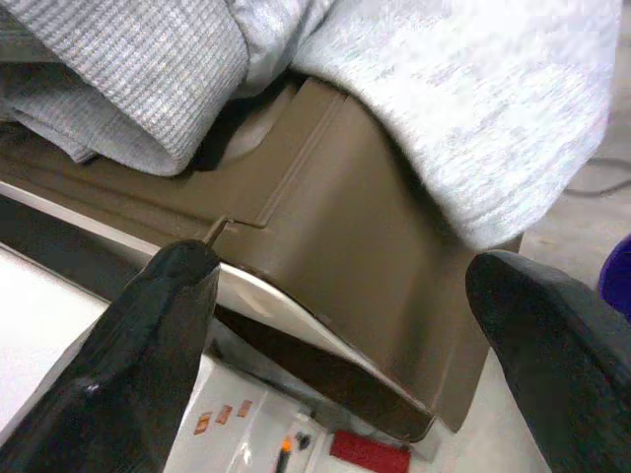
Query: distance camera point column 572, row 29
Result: 131 mm
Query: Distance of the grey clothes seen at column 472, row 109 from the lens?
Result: 121 mm
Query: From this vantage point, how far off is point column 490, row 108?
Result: 122 mm
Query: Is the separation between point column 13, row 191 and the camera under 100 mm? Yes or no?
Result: no
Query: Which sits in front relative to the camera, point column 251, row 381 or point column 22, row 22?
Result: point column 22, row 22
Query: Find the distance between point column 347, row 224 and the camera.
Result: 123 mm
